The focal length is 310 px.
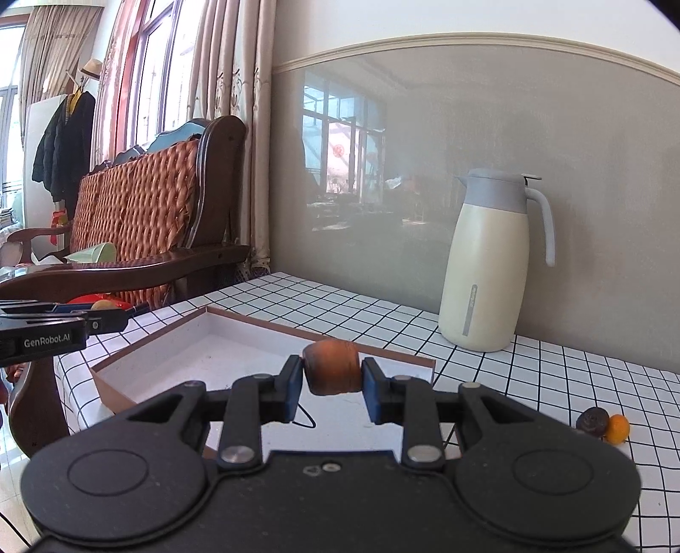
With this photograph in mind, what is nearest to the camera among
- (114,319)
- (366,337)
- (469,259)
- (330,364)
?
(330,364)

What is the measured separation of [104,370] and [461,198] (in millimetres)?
624

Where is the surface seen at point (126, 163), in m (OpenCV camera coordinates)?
(-0.818, -0.496, 1.000)

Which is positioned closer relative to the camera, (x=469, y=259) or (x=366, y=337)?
(x=469, y=259)

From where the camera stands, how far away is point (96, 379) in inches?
10.33

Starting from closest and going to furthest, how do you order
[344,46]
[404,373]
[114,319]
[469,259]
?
[114,319] < [404,373] < [469,259] < [344,46]

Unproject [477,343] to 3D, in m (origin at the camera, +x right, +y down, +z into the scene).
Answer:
(0.224, 0.084, 0.441)

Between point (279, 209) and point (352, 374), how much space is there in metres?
0.735

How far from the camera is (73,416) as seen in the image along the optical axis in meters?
0.267

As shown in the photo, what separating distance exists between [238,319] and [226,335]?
0.036 metres

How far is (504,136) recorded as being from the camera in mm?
463

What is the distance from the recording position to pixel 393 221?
63.8 cm

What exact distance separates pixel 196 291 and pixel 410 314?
49.0 cm

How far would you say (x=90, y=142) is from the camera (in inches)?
61.52

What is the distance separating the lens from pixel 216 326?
451 millimetres

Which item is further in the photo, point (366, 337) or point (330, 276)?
point (330, 276)

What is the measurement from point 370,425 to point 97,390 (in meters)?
0.306

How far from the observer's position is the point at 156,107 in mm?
1286

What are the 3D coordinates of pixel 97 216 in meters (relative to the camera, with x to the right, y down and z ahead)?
(-1.089, -0.333, 1.152)

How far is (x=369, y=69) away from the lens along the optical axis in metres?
0.572

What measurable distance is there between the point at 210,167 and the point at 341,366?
2.322 ft

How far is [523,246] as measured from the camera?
15.78 inches

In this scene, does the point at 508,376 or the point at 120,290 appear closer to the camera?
the point at 508,376
